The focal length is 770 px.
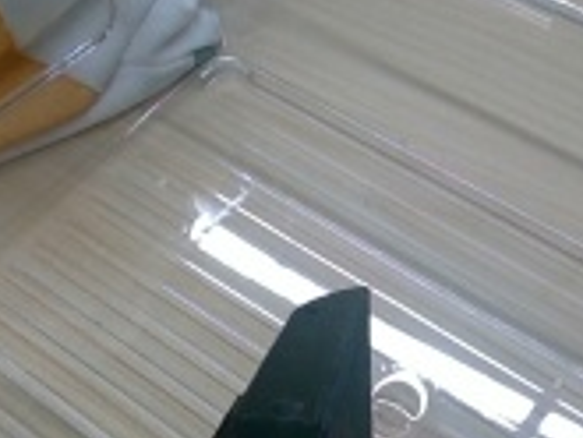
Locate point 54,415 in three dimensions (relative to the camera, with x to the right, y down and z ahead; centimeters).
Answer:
(-6.0, 5.1, 21.1)

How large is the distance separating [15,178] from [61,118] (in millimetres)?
23

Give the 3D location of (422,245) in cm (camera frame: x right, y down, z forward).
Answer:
(3.9, 0.8, 22.7)

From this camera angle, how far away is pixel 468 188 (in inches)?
9.37

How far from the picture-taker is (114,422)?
0.681ft

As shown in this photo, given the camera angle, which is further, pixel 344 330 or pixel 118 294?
pixel 118 294

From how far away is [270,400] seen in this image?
0.075m

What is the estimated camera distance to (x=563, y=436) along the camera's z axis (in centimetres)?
18.6

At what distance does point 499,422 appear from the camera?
191 mm

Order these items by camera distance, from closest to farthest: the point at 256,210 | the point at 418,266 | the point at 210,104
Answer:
the point at 418,266, the point at 256,210, the point at 210,104

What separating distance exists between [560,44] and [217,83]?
0.401ft

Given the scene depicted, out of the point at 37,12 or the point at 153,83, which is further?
the point at 153,83

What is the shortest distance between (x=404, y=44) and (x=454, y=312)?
0.370 ft

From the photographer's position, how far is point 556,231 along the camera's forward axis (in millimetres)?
224

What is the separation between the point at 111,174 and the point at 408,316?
106mm

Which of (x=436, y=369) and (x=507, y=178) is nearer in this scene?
(x=436, y=369)

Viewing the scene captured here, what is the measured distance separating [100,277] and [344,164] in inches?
3.15

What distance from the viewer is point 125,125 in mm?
271

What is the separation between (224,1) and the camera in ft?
1.001

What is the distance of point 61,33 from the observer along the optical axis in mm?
249

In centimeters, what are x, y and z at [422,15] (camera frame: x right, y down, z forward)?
(4.9, -7.5, 29.0)

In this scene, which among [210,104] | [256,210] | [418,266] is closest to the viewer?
[418,266]

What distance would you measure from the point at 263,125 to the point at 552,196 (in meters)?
0.098
